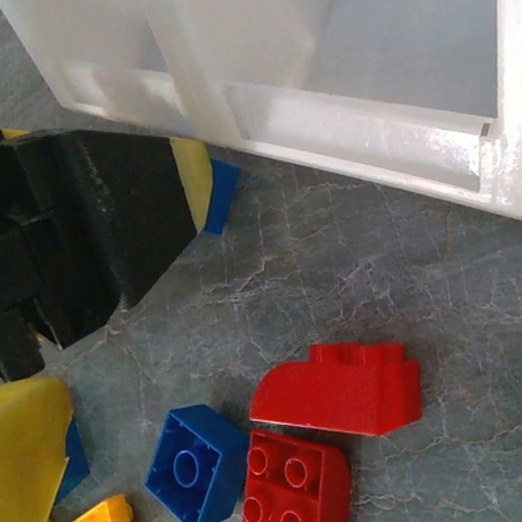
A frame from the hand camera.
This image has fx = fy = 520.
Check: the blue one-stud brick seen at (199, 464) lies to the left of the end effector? Yep
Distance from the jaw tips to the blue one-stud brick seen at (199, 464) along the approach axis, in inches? ~2.3 in
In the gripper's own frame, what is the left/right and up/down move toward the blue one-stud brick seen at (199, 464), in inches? Left by 1.9 in and down by 3.7 in
